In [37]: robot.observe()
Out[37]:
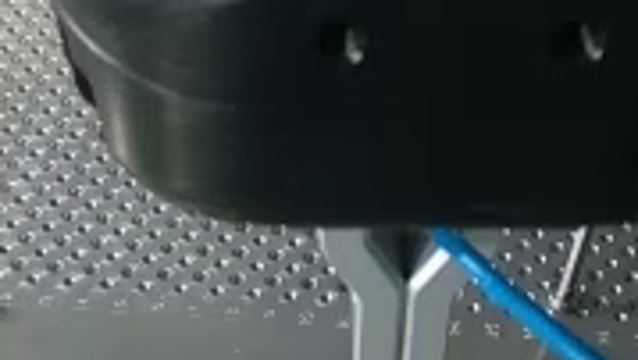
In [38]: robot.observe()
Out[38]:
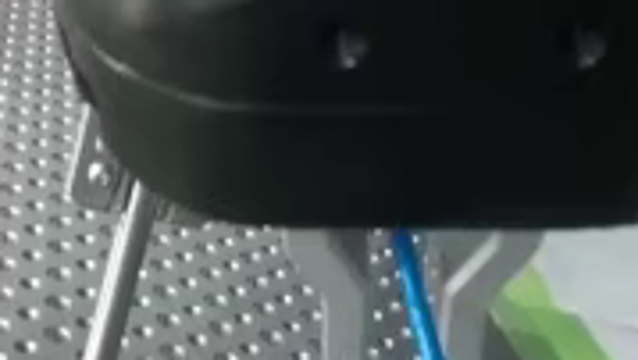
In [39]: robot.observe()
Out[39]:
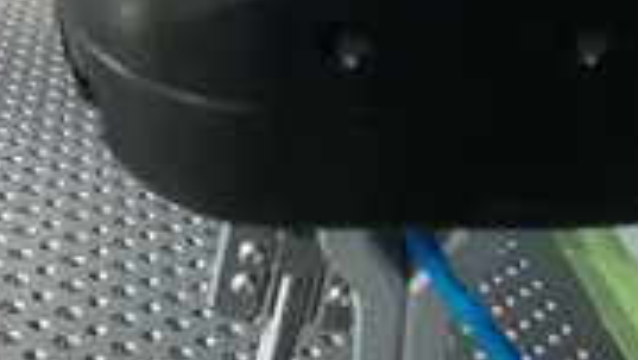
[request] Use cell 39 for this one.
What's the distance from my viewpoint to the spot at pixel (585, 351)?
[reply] It's 45.2 centimetres away.
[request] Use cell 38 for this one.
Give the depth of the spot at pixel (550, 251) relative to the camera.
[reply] Its depth is about 57.6 centimetres.
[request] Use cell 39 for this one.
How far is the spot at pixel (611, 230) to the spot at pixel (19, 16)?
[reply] They're about 38.4 centimetres apart.
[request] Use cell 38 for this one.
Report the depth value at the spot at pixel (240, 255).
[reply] Somewhere near 45.7 centimetres.
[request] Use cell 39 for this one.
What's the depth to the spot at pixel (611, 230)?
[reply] Roughly 58.5 centimetres.
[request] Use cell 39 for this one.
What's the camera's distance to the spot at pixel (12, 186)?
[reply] It's 47.8 centimetres away.
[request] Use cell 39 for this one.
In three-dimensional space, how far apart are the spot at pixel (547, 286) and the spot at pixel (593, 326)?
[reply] Roughly 3.5 centimetres in a straight line.
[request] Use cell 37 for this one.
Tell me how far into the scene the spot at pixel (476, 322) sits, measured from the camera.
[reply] The spot at pixel (476, 322) sits about 57.7 centimetres away.
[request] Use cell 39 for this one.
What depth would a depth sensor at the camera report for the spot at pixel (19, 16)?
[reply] Somewhere near 69.7 centimetres.
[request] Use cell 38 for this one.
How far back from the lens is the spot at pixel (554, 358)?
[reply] The camera is 46.1 centimetres from the spot at pixel (554, 358).
